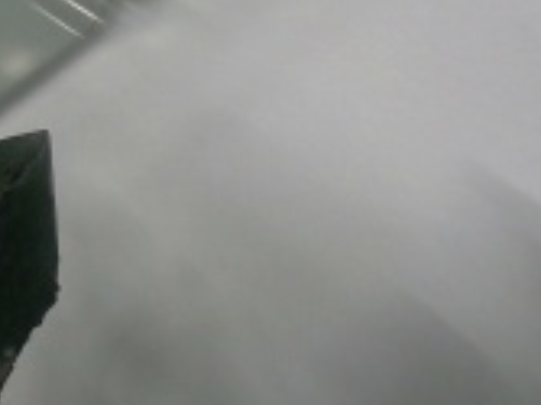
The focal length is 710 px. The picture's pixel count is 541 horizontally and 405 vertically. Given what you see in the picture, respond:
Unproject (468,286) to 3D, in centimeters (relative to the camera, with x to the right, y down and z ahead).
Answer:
(3.5, 1.5, 12.9)

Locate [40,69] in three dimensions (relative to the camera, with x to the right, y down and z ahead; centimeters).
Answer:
(-4.8, -2.8, 14.3)

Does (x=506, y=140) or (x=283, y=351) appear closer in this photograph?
(x=283, y=351)

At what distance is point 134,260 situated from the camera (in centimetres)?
12.5

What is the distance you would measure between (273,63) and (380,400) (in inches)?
2.86

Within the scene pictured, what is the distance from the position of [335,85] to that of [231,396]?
6.8 cm

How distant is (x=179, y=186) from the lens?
5.26 inches

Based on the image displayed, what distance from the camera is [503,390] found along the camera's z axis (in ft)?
0.393

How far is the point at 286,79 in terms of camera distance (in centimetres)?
14.9

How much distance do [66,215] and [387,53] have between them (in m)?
0.077

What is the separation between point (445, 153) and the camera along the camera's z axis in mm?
143

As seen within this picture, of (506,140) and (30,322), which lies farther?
(506,140)

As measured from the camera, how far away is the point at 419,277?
0.129 m

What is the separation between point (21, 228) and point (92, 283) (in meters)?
0.044

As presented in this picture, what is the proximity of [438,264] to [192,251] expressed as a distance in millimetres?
45

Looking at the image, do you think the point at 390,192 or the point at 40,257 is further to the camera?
the point at 390,192

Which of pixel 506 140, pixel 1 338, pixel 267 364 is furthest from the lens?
pixel 506 140

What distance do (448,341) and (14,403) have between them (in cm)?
7.2

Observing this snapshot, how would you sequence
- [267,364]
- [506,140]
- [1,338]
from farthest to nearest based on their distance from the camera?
[506,140] → [267,364] → [1,338]

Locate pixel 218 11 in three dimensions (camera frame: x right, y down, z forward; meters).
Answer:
(-0.012, -0.044, 0.158)

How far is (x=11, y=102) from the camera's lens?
139mm

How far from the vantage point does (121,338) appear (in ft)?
0.389

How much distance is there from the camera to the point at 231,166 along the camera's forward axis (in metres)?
0.137
